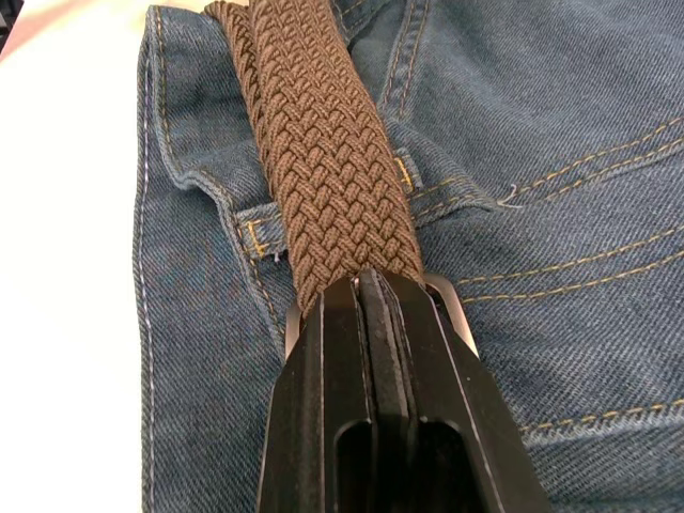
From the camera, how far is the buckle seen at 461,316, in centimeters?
8.6 centimeters or so.

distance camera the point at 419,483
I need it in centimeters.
I'd estimate 6.0 centimeters.

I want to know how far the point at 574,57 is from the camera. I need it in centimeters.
Depth: 14.8 centimeters.

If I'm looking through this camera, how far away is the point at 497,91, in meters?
0.148 meters or so.

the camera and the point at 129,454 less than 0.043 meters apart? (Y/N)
N

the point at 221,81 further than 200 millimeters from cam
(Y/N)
N

